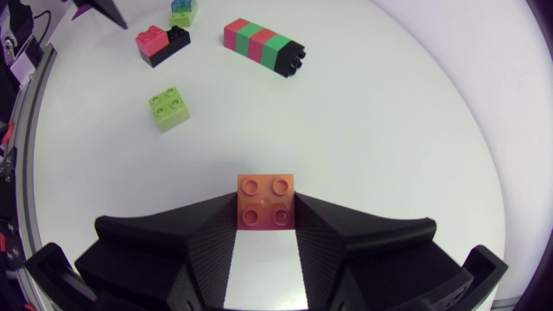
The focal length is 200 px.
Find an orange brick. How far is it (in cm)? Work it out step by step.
Location: (265, 212)
Opposite edges: (265, 174), (265, 230)
Size in pixels = 230 - 174 = 56 px
Real size: about 3.2 cm
Distance = focal length * real size / size in pixels = 200 * 3.2 / 56 = 11.4 cm
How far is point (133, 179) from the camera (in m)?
0.148
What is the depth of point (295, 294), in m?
0.130
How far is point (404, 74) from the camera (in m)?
0.280
